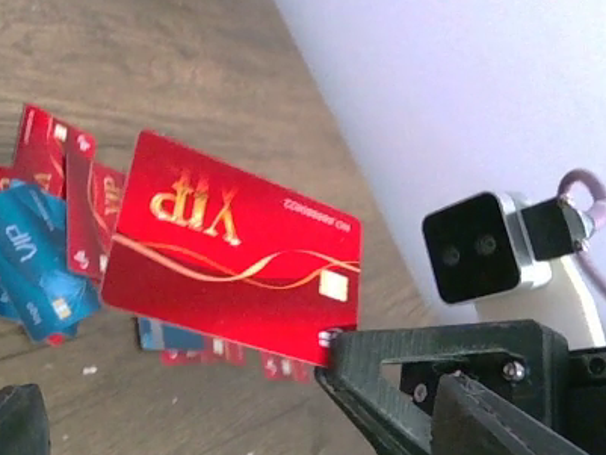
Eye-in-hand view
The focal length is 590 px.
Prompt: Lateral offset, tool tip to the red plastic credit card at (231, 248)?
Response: Left 0.002 meters.

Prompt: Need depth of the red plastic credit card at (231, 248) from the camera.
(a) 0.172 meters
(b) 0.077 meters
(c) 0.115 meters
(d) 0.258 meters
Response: a

